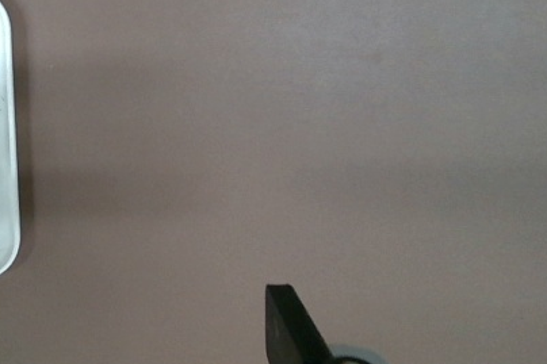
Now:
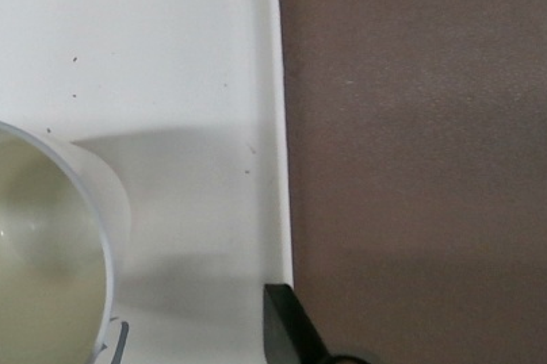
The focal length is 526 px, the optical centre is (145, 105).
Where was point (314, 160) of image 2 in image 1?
[33, 104]
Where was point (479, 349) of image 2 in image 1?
[108, 195]
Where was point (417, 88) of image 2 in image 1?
[83, 69]
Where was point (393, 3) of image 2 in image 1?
[72, 25]
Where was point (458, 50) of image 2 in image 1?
[102, 51]
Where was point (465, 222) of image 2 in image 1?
[103, 135]
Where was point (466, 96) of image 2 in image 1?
[105, 74]
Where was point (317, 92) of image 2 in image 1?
[35, 70]
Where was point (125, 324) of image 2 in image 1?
out of view
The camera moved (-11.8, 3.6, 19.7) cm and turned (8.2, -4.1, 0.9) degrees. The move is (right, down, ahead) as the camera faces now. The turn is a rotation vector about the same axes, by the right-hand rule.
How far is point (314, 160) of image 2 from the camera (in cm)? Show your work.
Match in image 1: (33, 104)
Lens distortion: small
Corrected for the turn = (33, 104) rotated by (-8.2, 4.1, -0.9) degrees = (72, 181)
Parallax in x = 72 − 314 = -242 px
Pixels from centre = 72 − 145 = -73 px
Depth = (focal length × move right − pixels from centre × move ahead) / parallax = (526 × (-11.8) − (-73) × 19.7) / (-242) = (-6206.8 − (-1438.1)) / (-242) = -4768.7 / (-242) = 19.7 cm
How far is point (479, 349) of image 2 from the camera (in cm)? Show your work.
Match in image 1: (108, 195)
Lens distortion: small
Corrected for the turn = (108, 195) rotated by (-8.2, 4.1, -0.9) degrees = (147, 275)
Parallax in x = 147 − 479 = -332 px
Pixels from centre = 147 − 145 = 2 px
Depth = (focal length × move right − pixels from centre × move ahead) / parallax = (526 × (-11.8) − 2 × 19.7) / (-332) = (-6206.8 − 39.4) / (-332) = -6246.2 / (-332) = 18.8 cm
